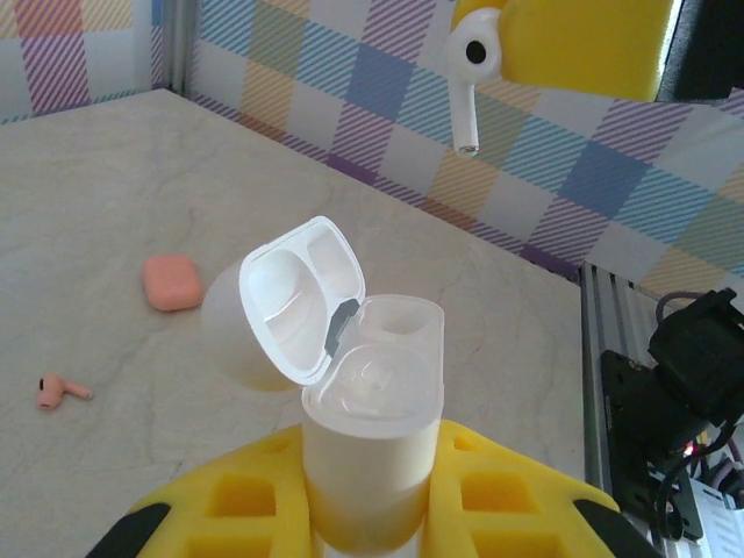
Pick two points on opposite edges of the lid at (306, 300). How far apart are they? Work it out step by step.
Physical size ≈ 2.1 cm
Opposite edges: (274, 241), (335, 352)
Size in pixels = sqrt((335 - 274)^2 + (352 - 241)^2) = 127 px
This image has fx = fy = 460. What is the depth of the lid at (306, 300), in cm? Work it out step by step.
Depth = focal length * physical size / size in pixels = 460 * 2.1 / 127 = 7.6 cm
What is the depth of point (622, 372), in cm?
49.5
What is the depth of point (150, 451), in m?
0.291
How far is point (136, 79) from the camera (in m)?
0.708
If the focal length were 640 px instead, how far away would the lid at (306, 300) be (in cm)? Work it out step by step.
Depth = focal length * physical size / size in pixels = 640 * 2.1 / 127 = 10.6 cm
